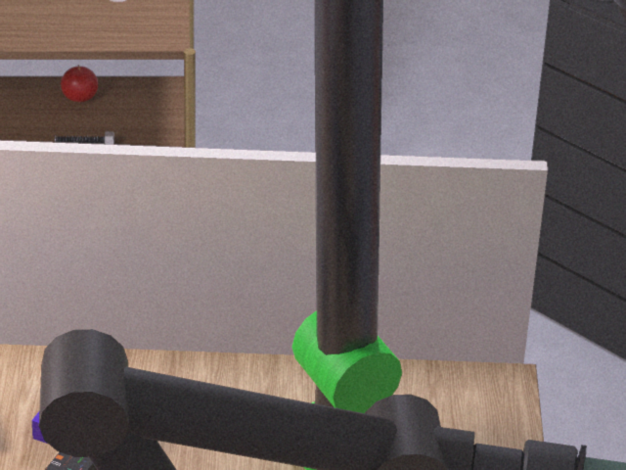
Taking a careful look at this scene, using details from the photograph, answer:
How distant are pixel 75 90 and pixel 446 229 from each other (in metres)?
1.179

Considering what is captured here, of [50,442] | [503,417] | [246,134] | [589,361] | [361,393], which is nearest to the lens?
[50,442]

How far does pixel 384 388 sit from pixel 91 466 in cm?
34.7

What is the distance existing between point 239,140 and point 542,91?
3.028ft

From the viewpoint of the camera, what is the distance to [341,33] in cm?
209.2

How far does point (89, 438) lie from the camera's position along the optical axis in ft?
6.696

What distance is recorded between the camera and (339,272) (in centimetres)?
228.3

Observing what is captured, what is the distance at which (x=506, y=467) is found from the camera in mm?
2202

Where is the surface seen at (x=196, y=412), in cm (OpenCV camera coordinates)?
(-11.6, 17.7, 208.5)

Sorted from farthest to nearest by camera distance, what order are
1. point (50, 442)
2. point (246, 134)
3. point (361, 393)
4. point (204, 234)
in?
point (246, 134), point (204, 234), point (361, 393), point (50, 442)

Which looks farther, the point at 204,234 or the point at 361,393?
the point at 204,234

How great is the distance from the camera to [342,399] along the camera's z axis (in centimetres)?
236.4

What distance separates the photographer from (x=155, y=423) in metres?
2.070

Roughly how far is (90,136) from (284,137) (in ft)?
3.199

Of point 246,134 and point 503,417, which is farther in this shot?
point 246,134

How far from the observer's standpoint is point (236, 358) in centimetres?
261.4

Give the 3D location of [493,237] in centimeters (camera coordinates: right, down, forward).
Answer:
(23.6, 0.3, 273.7)

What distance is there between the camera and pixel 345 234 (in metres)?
2.249

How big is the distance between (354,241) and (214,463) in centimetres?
36.9

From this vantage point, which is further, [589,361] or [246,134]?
[246,134]

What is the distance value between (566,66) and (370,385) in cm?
151.0

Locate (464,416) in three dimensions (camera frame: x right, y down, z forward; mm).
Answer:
(183, 220, 2542)

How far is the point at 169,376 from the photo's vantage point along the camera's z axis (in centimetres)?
210.0
